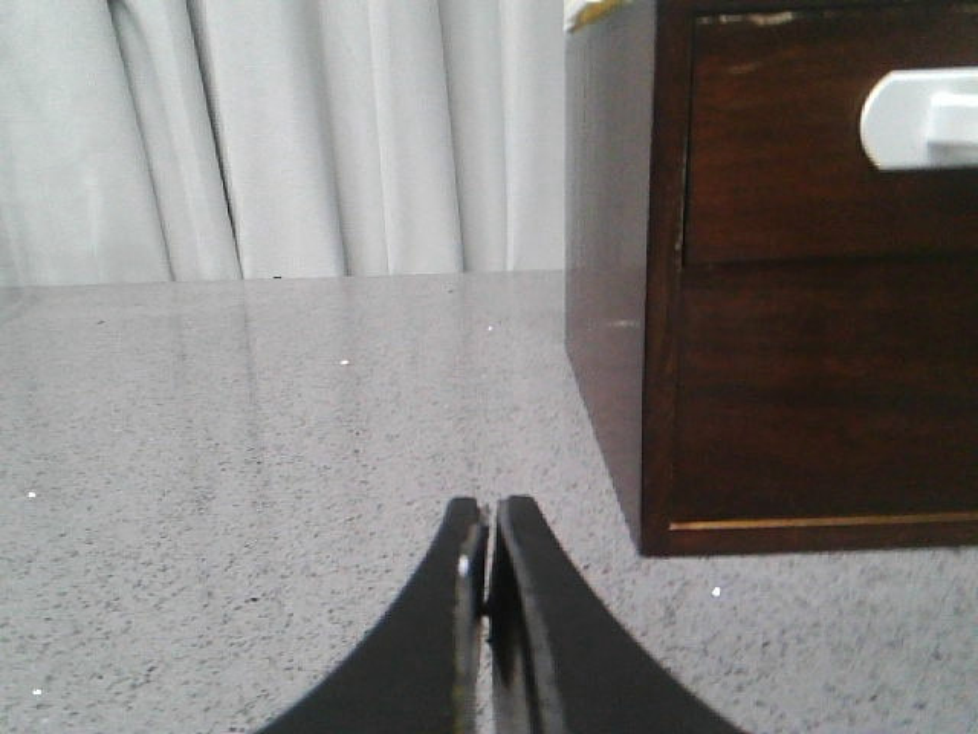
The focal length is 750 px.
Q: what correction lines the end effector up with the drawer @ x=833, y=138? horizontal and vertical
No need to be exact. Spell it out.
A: right by one hundred seventeen millimetres, then up by forty-five millimetres
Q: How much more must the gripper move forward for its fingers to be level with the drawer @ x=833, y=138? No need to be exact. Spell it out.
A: one hundred sixty-one millimetres
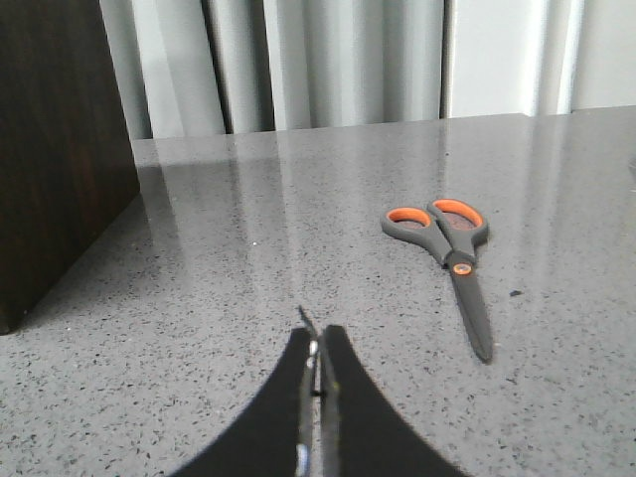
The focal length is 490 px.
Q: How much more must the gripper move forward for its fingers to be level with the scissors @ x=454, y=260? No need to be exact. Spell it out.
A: one hundred eighty-eight millimetres
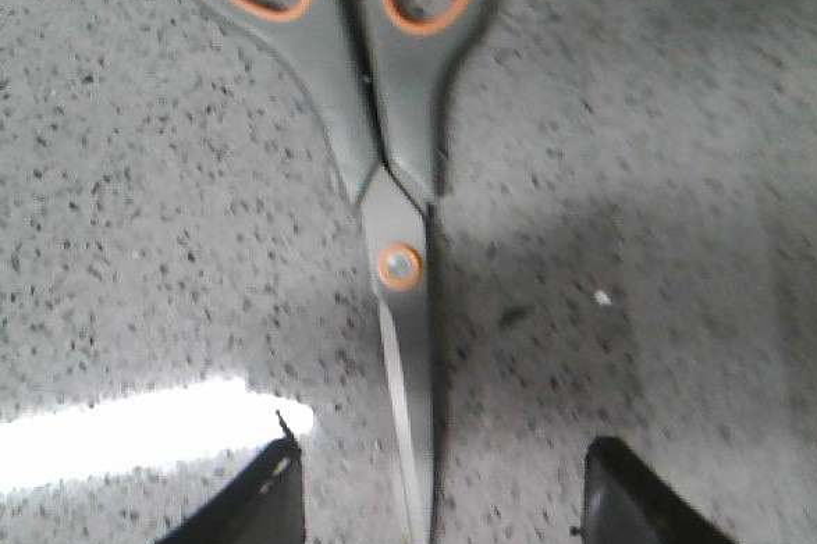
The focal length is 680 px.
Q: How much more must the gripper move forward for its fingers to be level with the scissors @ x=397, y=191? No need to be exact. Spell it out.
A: sixty-seven millimetres
